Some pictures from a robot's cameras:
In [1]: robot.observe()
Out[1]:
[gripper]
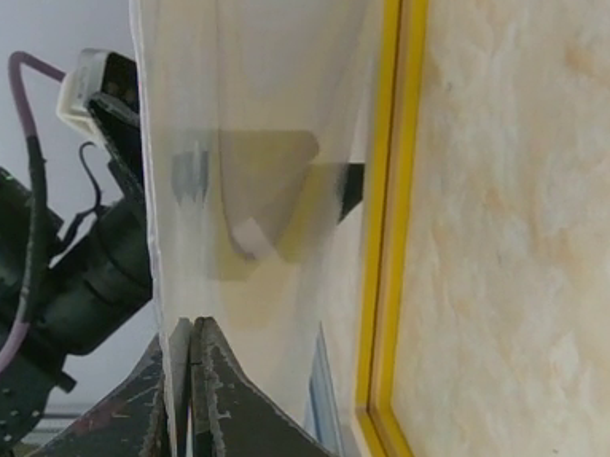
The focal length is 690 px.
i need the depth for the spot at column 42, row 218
It's 37.7 cm away.
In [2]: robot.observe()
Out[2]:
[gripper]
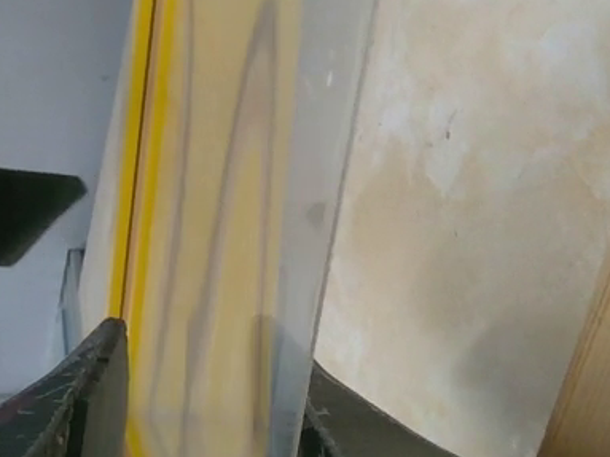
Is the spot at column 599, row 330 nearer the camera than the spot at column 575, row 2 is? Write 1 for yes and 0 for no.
1
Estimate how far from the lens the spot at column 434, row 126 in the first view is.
I'd say 34.2 cm.
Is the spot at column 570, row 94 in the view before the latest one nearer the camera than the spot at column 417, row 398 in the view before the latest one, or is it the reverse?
I'd say the spot at column 570, row 94 in the view before the latest one.
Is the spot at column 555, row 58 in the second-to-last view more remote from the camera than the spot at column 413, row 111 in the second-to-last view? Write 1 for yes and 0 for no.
0
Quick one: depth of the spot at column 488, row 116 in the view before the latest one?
28.3 cm.
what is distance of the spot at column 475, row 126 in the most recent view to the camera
14.8 cm or so.
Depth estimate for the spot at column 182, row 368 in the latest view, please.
Maybe 32.9 cm.
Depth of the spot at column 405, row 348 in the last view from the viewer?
Close to 16.6 cm.
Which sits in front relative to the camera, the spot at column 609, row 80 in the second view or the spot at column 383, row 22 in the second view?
I'd say the spot at column 609, row 80 in the second view.
